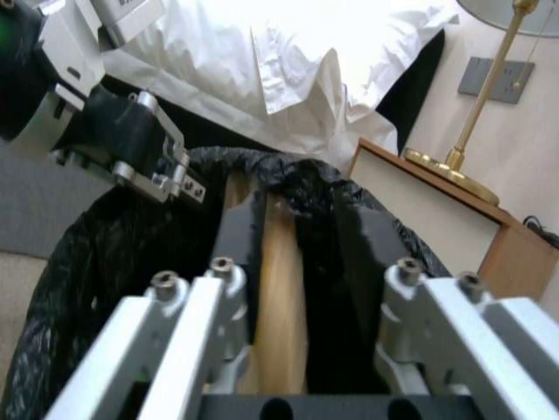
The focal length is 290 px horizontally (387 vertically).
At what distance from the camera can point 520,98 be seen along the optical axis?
786 mm

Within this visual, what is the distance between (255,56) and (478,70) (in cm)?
72.5

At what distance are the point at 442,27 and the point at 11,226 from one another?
1.23 m

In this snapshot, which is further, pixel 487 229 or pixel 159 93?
pixel 159 93

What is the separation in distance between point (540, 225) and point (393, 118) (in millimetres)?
479

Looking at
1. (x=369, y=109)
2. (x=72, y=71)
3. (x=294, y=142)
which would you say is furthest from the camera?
(x=369, y=109)

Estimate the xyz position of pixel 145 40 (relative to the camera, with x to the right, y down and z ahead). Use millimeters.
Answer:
(-251, -239, 527)

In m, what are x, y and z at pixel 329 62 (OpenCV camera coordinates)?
(0.109, -0.242, 0.613)

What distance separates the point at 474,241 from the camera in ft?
1.68

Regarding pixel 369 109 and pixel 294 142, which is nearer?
pixel 294 142

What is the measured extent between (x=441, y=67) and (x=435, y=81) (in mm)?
39

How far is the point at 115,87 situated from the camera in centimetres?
55.2

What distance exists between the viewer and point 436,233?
570 mm

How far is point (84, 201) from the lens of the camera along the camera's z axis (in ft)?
1.92

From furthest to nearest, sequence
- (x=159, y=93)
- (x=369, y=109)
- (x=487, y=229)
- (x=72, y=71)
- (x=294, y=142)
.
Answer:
(x=369, y=109) > (x=294, y=142) > (x=159, y=93) > (x=487, y=229) > (x=72, y=71)

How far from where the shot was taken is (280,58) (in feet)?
2.03

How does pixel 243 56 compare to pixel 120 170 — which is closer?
pixel 120 170

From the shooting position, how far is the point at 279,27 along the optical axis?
0.62 meters

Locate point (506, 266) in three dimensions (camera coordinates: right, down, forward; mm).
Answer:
(433, 80, 537)

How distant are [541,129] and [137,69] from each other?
97.7cm

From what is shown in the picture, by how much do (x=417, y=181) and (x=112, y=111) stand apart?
601 mm

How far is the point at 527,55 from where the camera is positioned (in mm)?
791

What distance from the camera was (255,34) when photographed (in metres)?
0.62
